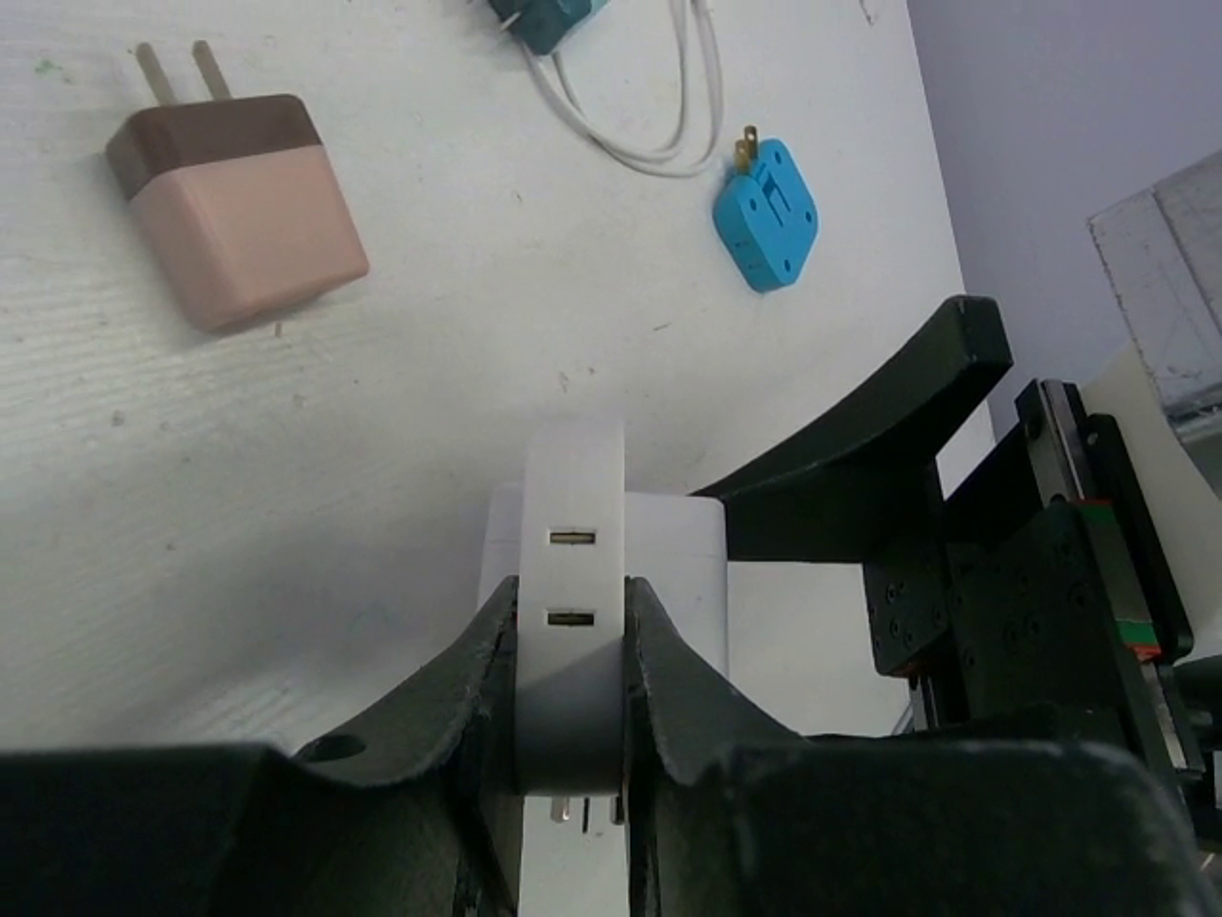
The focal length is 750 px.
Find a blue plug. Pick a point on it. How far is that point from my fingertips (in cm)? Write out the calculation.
Where the fingertips would meet: pixel (582, 588), depth ≈ 14.8 cm
Blue plug: pixel (766, 214), depth ≈ 34.9 cm
Ahead = object depth − fingertip depth = 34.9 − 14.8 = 20.1 cm
Right of the fingertips ≈ 7.5 cm
Down from the fingertips ≈ -14.2 cm
Straight-line distance = √(ahead² + right² + down²) = √(20.1² + 7.5² + (-14.2)²) = 25.7 cm
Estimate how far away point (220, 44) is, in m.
0.187
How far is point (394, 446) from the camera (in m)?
0.215
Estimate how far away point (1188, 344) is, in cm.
9.6
